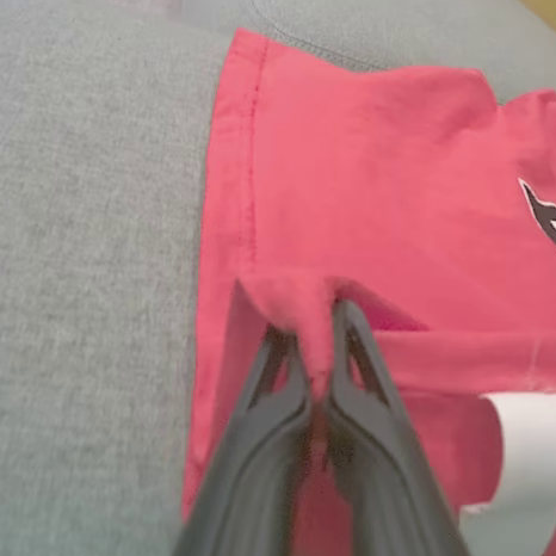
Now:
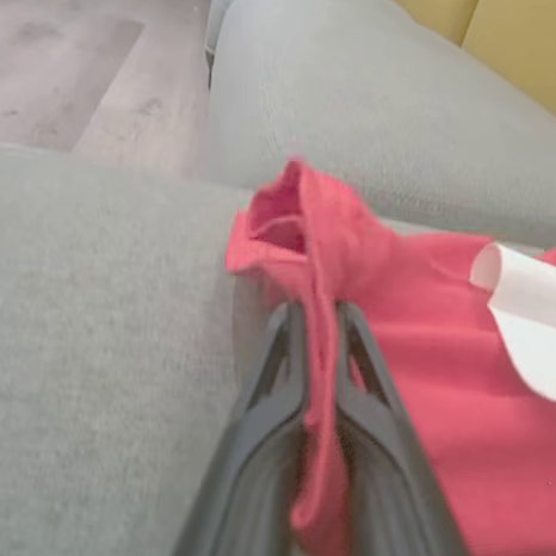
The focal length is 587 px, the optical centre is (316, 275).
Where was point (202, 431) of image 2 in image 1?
[180, 187]
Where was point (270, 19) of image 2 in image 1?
out of view
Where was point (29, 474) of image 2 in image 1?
[15, 196]
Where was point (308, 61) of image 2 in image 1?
out of view
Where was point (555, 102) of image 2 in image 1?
[539, 6]
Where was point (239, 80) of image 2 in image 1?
out of view
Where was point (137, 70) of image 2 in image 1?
out of view
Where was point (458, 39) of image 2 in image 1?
out of view
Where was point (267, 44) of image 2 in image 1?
out of view
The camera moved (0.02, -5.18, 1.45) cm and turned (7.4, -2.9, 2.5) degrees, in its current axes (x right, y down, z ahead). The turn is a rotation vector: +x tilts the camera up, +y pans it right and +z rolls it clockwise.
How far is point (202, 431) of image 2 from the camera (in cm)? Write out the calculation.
In image 1: (180, 187)
Lens distortion: small
Without the rotation = (180, 187) rotated by (-7.4, 2.9, -2.5) degrees = (210, 269)
Shift in y = 269 - 431 = -162 px
Pixels from centre = 269 - 275 = -6 px
Depth = (focal length * move down - pixels from centre * move ahead) / shift = (587 * (-5.18) - (-6) * 1.45) / (-162) = (-3040.66 - (-8.7)) / (-162) = -3031.96 / (-162) = 18.7 cm
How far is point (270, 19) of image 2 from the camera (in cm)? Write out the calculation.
In image 1: out of view, so can't triangulate
Depth: about 100.4 cm
